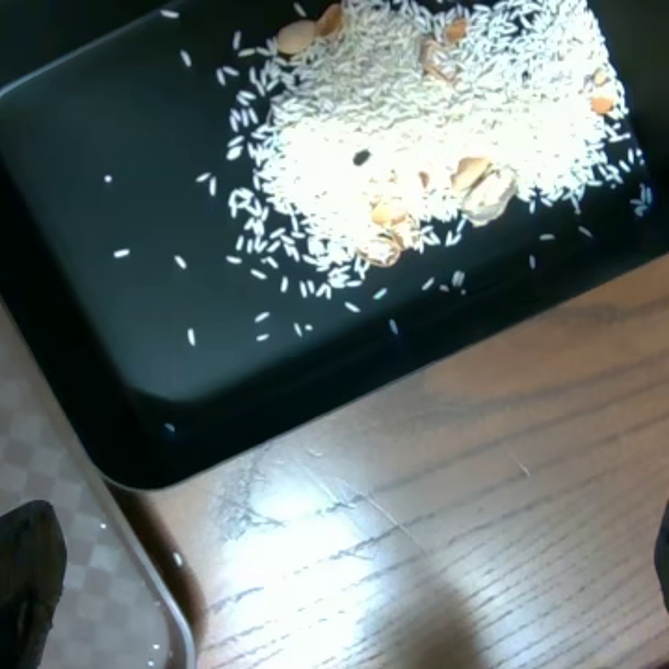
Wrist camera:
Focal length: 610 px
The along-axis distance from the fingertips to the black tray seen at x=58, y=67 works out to 20 cm.
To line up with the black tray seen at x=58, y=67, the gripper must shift left.
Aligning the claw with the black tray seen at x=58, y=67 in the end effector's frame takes 12 cm to the left and 7 cm up.
